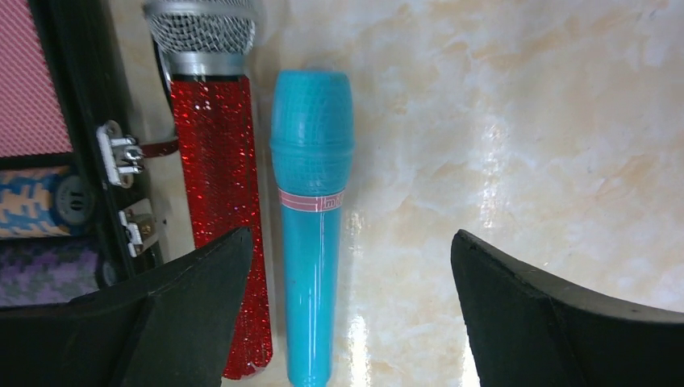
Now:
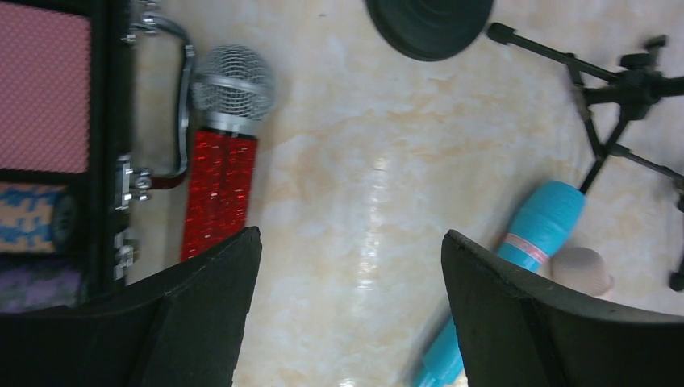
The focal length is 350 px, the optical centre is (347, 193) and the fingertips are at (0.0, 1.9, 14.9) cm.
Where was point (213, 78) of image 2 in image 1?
[156, 6]
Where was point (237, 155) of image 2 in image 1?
[222, 103]
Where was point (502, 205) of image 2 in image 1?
[642, 117]
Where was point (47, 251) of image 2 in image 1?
[65, 234]
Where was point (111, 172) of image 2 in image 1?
[94, 147]
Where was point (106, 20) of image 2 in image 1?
out of view
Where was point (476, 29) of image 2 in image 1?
out of view
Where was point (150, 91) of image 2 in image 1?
[130, 44]
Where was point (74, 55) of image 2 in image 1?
[22, 29]
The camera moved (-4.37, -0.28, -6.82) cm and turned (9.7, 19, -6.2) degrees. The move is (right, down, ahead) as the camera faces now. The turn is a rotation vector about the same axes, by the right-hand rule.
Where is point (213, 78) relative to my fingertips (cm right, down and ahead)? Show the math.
Same point in image 1: (156, 6)
Lens distortion: small
With the camera's turn undone = (156, 6) rotated by (-9.7, -19, 6.2) degrees = (19, 10)
Disparity in x = 19 - 213 = -194 px
Pixels from centre = 19 - 347 = -328 px
Depth = (focal length × move right - pixels from centre × move ahead) / disparity = (350 × (-4.37) - (-328) × (-6.82)) / (-194) = (-1529.5 - 2236.96) / (-194) = -3766.46 / (-194) = 19.4 cm
Right of the camera = (x - centre x) × depth / focal length = (213 - 347) × 19.4 / 350 = -7.4 cm
Down from the camera = (y - centre y) × depth / focal length = (78 - 193) × 19.4 / 350 = -6.4 cm
Offset = (right, down, depth) - fingertips = (-7.4, -6.4, 19.4) - (0.0, 1.9, 14.9) = (-7.4, -8.3, 4.5) cm
Would closing now pinch that exact spot? no
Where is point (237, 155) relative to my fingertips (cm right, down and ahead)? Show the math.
Same point in image 1: (222, 103)
Lens distortion: small
With the camera's turn undone = (222, 103) rotated by (-9.7, -19, 6.2) degrees = (85, 131)
Disparity in x = 85 - 237 = -152 px
Pixels from centre = 85 - 347 = -262 px
Depth = (focal length × move right - pixels from centre × move ahead) / disparity = (350 × (-4.37) - (-262) × (-6.82)) / (-152) = (-1529.5 - 1786.84) / (-152) = -3316.34 / (-152) = 21.8 cm
Right of the camera = (x - centre x) × depth / focal length = (237 - 347) × 21.8 / 350 = -6.9 cm
Down from the camera = (y - centre y) × depth / focal length = (155 - 193) × 21.8 / 350 = -2.4 cm
Offset = (right, down, depth) - fingertips = (-6.9, -2.4, 21.8) - (0.0, 1.9, 14.9) = (-6.9, -4.3, 6.9) cm
Would closing now pinch that exact spot? no
